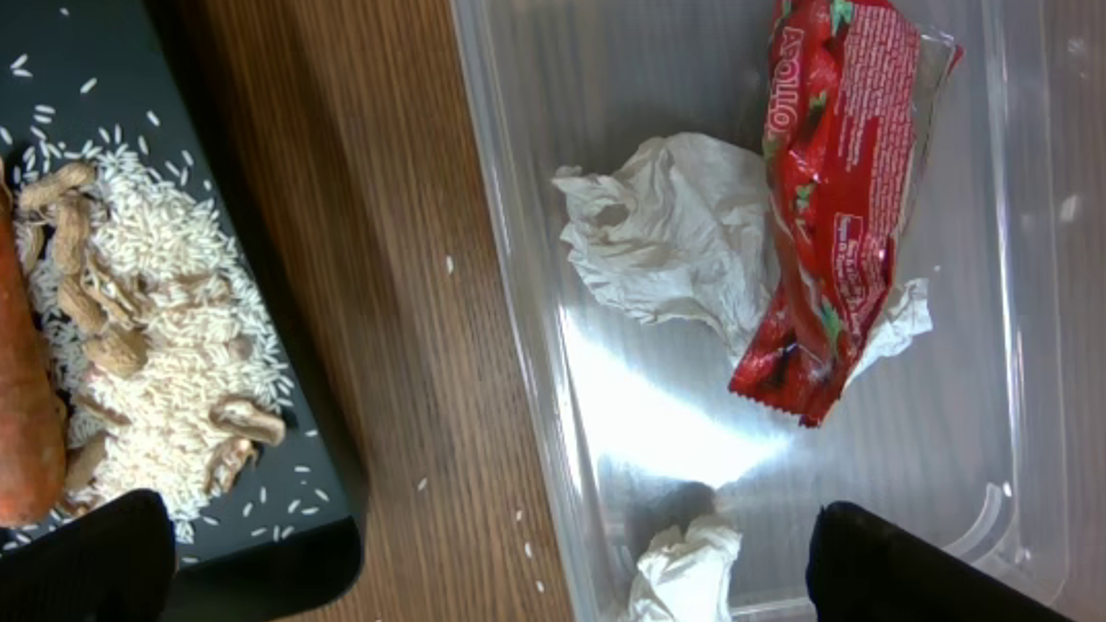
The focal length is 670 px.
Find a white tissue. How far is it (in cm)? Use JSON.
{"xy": [682, 581], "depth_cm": 23.8}
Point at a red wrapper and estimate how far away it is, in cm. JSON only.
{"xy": [859, 71], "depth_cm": 19.3}
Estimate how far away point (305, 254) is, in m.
0.252
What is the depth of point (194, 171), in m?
0.244
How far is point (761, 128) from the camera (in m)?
0.236
